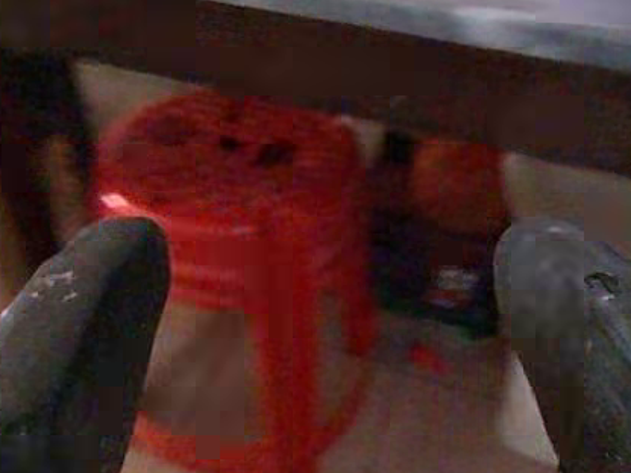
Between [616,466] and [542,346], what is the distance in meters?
0.020

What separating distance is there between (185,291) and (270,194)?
0.122 meters

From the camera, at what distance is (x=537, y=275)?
9.0cm

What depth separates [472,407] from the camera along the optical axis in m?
0.913

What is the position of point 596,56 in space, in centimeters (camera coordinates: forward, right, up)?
(30.7, 13.9, 8.9)

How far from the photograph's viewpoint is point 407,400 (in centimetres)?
91.4

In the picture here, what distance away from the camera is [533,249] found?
9.5cm

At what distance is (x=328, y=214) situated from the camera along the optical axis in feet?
1.937

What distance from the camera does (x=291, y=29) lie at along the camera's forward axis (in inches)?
14.64

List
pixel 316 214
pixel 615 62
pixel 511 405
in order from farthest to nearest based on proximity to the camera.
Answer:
pixel 511 405, pixel 316 214, pixel 615 62

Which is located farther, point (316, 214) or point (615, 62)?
point (316, 214)

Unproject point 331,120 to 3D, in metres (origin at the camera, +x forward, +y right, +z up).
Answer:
(0.674, 0.017, 0.127)

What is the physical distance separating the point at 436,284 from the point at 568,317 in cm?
91.6

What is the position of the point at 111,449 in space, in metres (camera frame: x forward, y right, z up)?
(0.074, -0.024, -0.026)

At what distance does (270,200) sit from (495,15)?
299mm

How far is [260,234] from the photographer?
55.5 centimetres

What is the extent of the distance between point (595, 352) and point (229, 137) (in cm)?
59.4

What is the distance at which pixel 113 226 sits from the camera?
0.090m

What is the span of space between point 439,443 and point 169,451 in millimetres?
369

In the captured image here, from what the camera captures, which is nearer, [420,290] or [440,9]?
[440,9]

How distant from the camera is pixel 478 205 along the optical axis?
878mm

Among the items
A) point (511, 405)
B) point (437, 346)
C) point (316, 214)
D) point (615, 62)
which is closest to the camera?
point (615, 62)

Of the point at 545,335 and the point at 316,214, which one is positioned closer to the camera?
the point at 545,335
